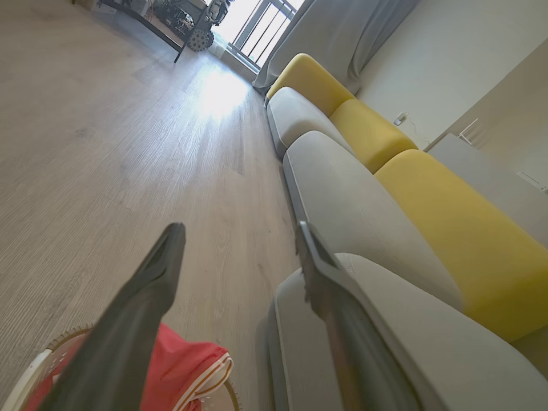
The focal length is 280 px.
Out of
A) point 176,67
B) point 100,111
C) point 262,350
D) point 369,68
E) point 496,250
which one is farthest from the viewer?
point 369,68

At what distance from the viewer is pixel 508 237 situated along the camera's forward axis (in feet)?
3.798

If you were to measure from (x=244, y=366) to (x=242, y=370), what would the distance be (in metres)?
0.011

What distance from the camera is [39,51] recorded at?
0.954m

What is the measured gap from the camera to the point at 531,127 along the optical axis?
6.055 ft

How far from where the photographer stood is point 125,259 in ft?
2.067

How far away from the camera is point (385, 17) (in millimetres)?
3253

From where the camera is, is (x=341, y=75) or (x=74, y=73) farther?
(x=341, y=75)

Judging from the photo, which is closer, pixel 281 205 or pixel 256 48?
pixel 281 205

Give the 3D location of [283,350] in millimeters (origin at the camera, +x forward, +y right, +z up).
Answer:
(609, 19, -311)

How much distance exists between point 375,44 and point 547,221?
2892 millimetres

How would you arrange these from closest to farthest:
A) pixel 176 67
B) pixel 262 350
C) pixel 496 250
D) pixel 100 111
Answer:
pixel 262 350
pixel 100 111
pixel 496 250
pixel 176 67

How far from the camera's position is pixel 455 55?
93.72 inches

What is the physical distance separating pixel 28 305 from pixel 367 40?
3904 millimetres

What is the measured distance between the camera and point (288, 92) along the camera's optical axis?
2.547 m

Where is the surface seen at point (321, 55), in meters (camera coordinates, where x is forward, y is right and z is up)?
(3.335, 0.564, 1.796)

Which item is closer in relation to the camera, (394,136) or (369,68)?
(394,136)

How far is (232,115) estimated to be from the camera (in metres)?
1.990

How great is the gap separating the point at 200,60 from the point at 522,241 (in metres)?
2.706

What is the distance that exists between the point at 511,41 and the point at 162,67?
2443 mm

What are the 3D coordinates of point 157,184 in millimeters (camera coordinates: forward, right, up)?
(902, -390, 70)

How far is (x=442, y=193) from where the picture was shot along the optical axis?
57.90 inches

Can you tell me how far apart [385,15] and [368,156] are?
90.38 inches
